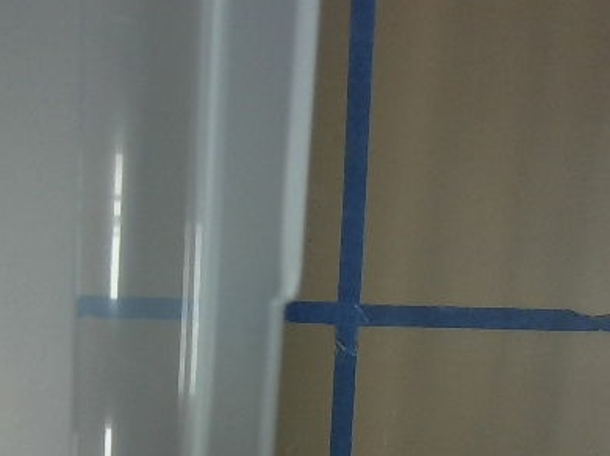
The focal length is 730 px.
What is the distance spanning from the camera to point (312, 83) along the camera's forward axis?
0.306 m

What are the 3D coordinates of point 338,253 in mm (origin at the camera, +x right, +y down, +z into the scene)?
(15, 11, 316)

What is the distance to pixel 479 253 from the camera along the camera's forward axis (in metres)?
0.318

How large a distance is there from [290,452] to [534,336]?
123 mm

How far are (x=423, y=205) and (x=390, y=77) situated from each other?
55 millimetres

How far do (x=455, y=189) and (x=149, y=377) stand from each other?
0.516ft

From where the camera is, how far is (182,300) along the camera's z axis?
0.316 meters

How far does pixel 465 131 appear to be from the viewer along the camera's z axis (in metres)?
0.310

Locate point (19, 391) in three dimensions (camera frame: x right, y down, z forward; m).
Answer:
(-0.125, 0.072, 0.320)

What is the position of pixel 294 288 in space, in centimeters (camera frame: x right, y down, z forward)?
(-0.4, 2.6, 31.7)

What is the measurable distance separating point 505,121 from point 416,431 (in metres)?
0.145

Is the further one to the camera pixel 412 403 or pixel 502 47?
pixel 412 403

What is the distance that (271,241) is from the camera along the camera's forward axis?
31.4 cm

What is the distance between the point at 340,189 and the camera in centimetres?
31.2

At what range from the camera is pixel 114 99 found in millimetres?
304

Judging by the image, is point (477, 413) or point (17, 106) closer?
point (17, 106)

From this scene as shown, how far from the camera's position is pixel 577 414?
1.081ft

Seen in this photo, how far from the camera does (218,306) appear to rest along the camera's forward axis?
0.317 meters

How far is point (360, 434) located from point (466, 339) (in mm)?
66
